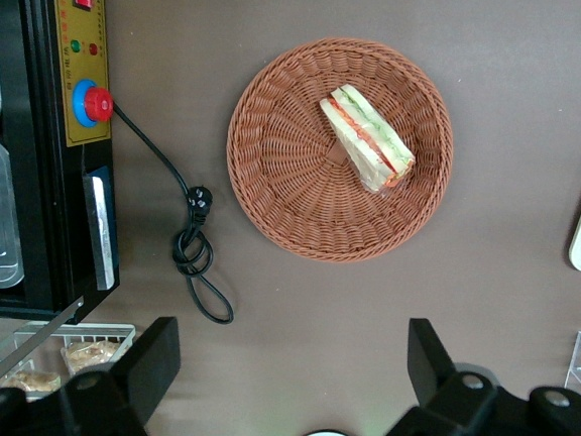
How should the jaws travel relative to themselves to get to the sandwich, in inches?

Relative to the jaws and in their own frame, the sandwich is 2.5 inches right, 2.9 inches up and 12.3 inches forward.

How far from the tips of my gripper is the basket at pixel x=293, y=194, in inches?

The distance separating the basket from the fingertips is 16.0 inches.

